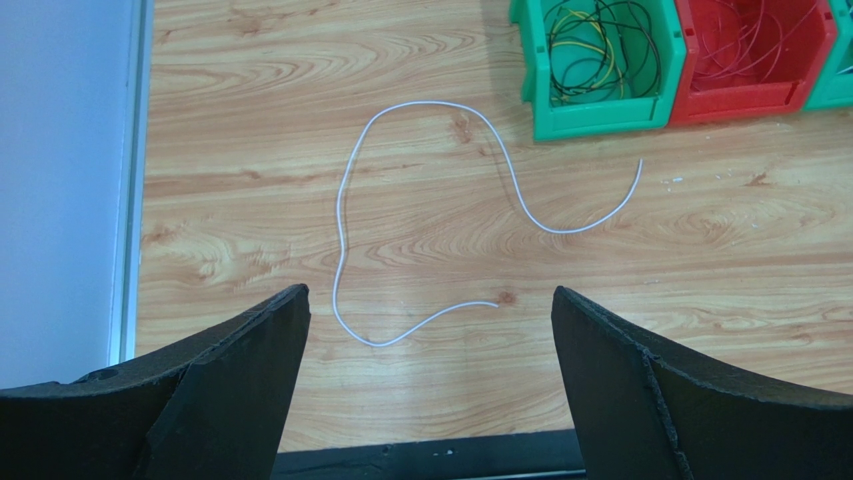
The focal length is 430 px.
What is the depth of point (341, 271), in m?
0.403
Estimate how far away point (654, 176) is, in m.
0.408
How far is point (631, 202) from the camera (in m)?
0.404
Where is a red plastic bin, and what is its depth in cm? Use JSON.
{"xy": [754, 65], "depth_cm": 42.0}
